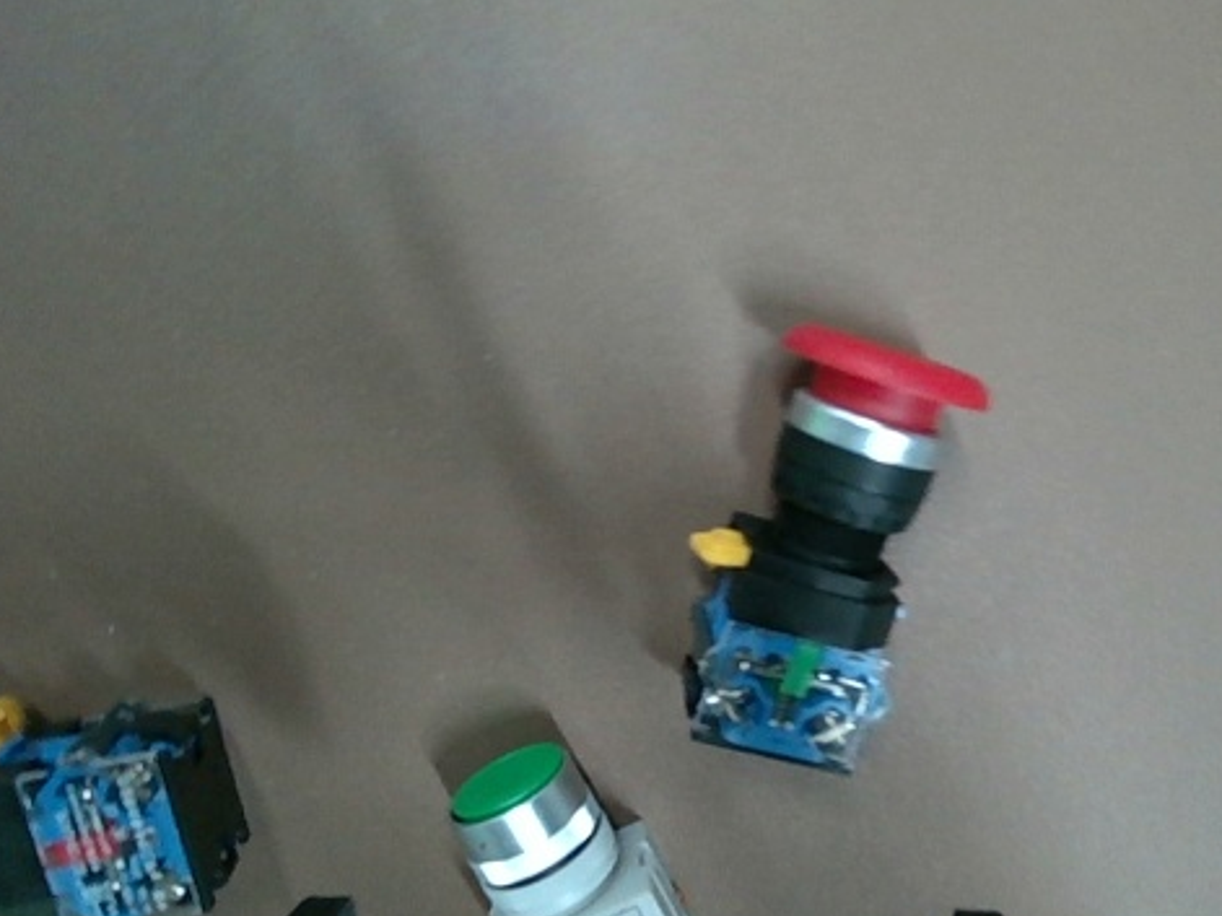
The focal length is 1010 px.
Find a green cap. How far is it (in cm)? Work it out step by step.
Pixel: (530, 769)
Edges: (453, 811), (565, 751)
Size in the image = sqrt((565 - 453)^2 + (811 - 751)^2) = 127 px
Physical size: about 2.4 cm
Depth = focal length * physical size / size in the image = 1010 * 2.4 / 127 = 19.1 cm
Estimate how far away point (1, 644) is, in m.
0.191
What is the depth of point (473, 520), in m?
0.196
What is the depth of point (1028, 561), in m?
0.211
